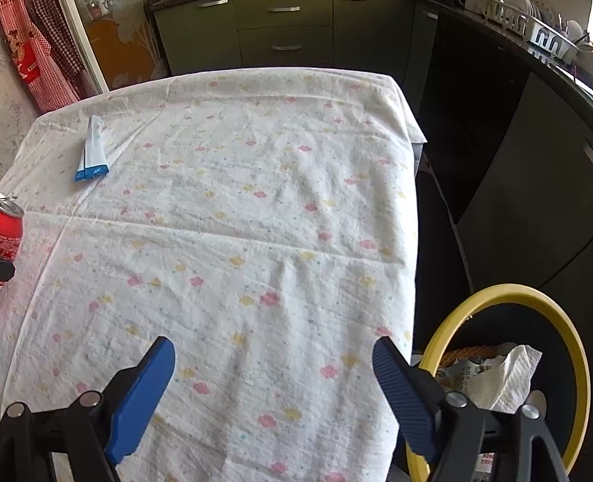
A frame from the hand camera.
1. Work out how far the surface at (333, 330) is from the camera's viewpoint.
15.6 centimeters, roughly.
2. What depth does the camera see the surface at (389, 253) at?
Its depth is about 18.2 centimeters.
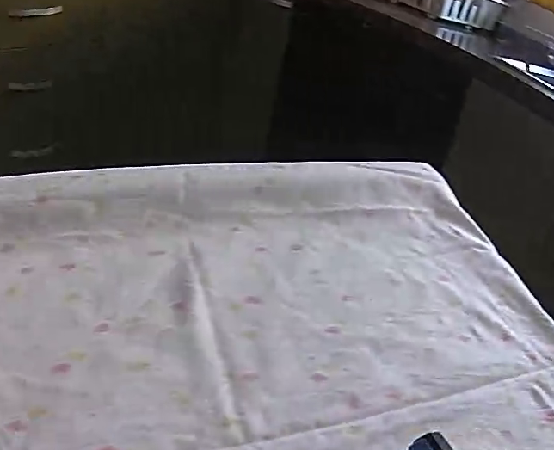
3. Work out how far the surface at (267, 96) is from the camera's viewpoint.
153.6 centimeters, roughly.
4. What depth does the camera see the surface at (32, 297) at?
Its depth is about 29.2 centimeters.
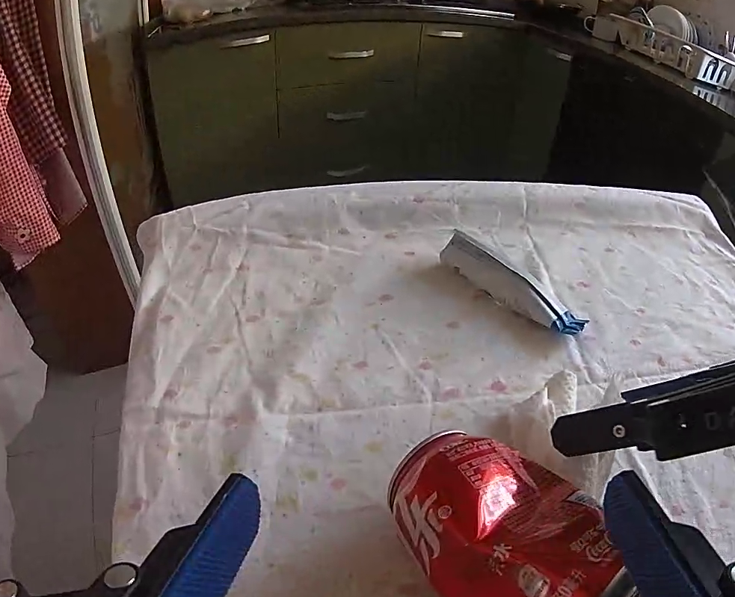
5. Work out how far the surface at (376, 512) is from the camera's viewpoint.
21.7 centimeters, roughly.
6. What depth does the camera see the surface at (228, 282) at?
Its depth is about 34.9 centimeters.
